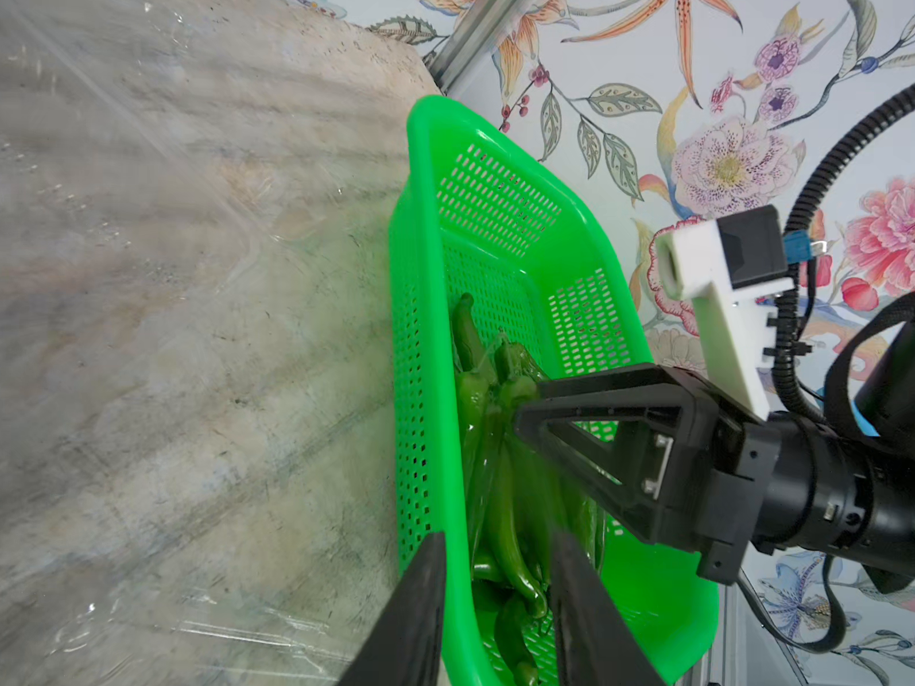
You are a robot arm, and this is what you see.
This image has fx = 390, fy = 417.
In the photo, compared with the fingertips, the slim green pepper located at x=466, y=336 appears higher.
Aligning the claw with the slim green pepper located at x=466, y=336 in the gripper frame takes 1.1in left and 1.8in down.
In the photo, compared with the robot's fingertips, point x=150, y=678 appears lower.
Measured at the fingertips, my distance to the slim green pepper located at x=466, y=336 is 8.3in.
